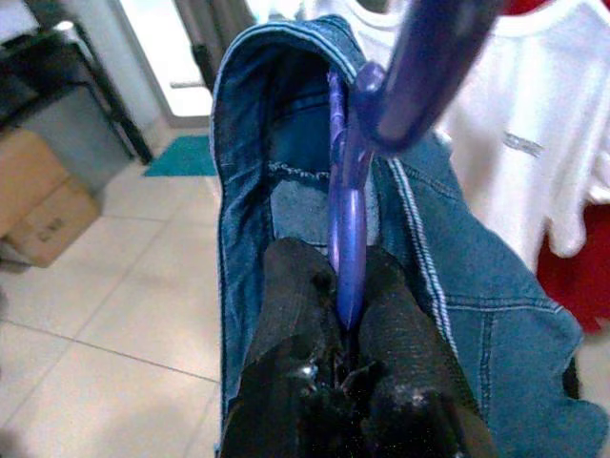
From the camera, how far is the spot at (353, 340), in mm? 70 mm.
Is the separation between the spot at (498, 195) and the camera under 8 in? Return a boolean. False
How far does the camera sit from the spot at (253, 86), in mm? 150 mm.
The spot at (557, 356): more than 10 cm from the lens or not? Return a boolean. True
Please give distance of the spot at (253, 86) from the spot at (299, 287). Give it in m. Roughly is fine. 0.10 m.
